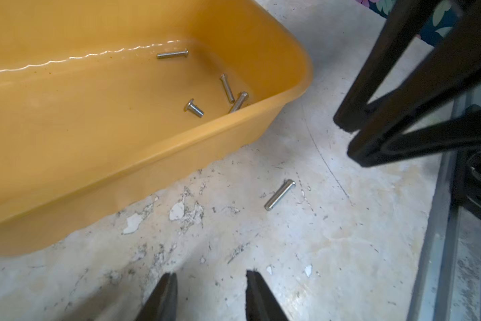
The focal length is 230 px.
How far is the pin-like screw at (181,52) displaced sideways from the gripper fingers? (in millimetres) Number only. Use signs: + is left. +35
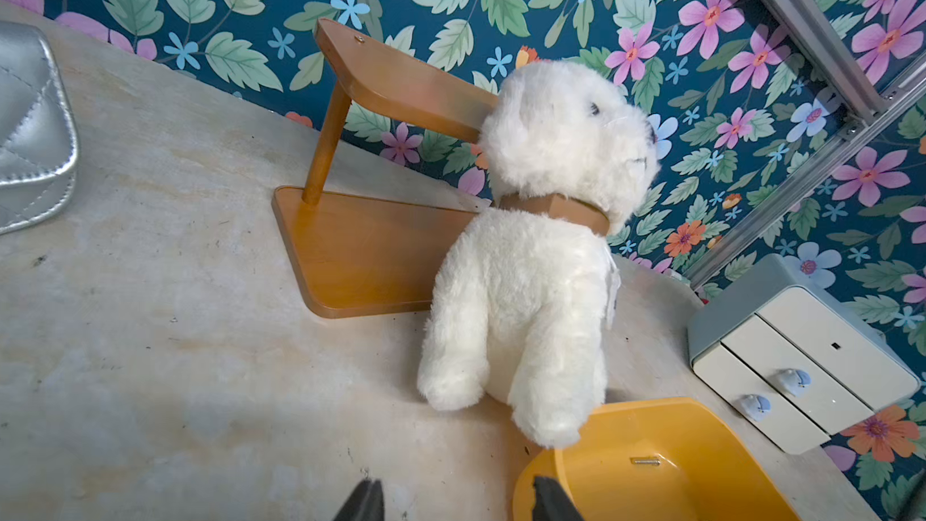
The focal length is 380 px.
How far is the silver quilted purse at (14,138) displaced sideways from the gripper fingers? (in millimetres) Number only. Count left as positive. +219
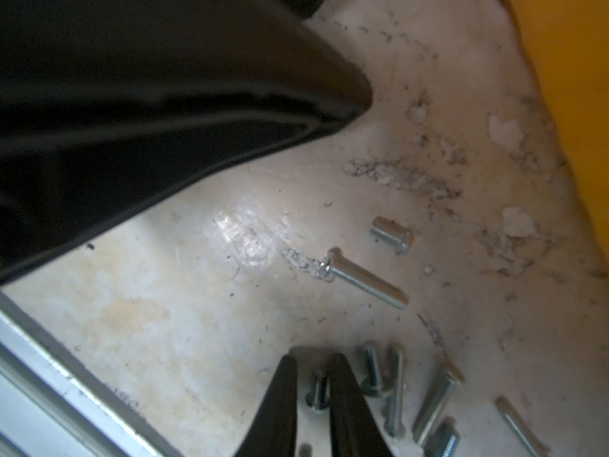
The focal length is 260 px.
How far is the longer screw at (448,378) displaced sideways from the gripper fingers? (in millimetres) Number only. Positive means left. -53
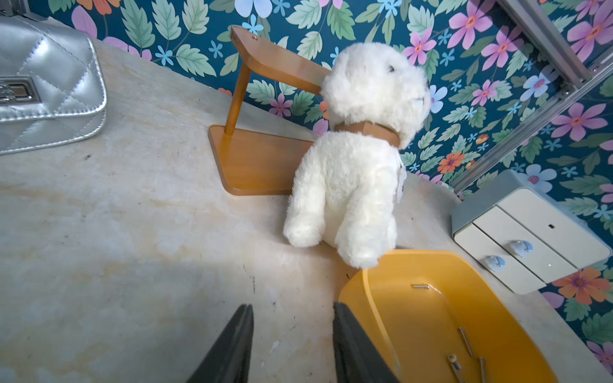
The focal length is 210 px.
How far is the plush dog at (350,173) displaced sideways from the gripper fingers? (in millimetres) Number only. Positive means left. -56
